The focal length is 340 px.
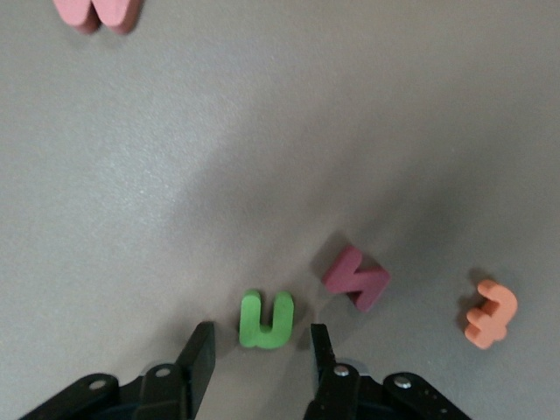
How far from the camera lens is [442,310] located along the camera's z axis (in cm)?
16.2

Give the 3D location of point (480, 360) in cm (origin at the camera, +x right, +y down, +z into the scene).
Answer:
(9.8, 7.3, 16.7)

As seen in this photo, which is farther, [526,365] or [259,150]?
[526,365]

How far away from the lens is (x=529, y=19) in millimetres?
152

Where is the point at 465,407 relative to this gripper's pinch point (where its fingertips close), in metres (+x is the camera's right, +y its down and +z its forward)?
(0.102, 0.035, 0.004)

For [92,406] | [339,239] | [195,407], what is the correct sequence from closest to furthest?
[92,406] < [195,407] < [339,239]

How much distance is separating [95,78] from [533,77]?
7.62 inches

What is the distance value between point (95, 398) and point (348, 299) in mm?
106

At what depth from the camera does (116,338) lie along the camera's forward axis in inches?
5.97

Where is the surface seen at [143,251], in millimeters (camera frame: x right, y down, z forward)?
(-61, 17, 149)

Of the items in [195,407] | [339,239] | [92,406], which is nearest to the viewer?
[92,406]

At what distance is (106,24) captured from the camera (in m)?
0.132

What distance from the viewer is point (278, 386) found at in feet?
0.525

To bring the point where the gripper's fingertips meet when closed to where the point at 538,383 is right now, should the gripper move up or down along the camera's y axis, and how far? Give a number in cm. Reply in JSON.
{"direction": "down", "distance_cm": 2.4}

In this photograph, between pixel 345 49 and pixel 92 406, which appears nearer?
pixel 92 406

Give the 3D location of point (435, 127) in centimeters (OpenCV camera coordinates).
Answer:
(6.9, -3.9, 15.3)

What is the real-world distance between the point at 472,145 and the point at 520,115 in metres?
0.027

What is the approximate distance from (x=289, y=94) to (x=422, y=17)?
68mm

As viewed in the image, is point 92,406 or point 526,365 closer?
point 92,406

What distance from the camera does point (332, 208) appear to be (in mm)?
153

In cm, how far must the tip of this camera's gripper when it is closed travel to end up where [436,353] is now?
8.5

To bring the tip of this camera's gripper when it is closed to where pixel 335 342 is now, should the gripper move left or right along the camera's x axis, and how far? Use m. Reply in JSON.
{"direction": "right", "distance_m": 0.035}

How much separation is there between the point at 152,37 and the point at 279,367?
0.513 ft

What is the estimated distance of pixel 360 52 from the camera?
14.7 cm

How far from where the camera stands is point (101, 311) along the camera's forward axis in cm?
15.0

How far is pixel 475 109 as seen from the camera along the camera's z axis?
0.154 metres

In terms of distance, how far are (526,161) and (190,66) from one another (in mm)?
159
